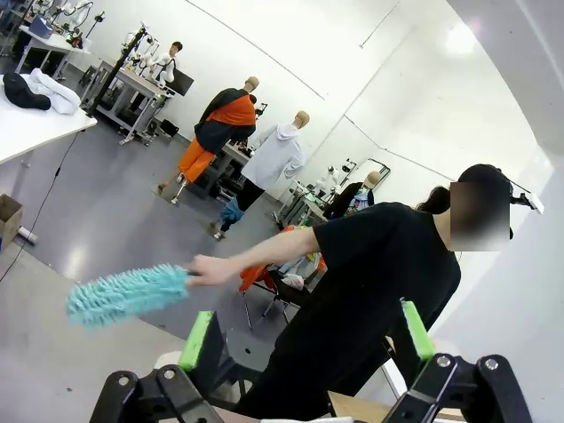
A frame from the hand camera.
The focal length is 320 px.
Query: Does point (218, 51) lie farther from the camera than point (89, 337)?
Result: yep
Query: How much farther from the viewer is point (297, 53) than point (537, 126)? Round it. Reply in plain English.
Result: About 3.8 meters further away.
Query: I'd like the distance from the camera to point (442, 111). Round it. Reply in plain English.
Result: About 4.7 meters from the camera.
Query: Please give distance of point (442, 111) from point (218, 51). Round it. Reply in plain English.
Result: Around 4.0 meters, point to point.
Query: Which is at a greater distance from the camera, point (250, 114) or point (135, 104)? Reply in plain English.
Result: My answer is point (135, 104).
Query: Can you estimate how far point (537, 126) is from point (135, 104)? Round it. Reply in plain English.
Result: Roughly 5.6 meters.
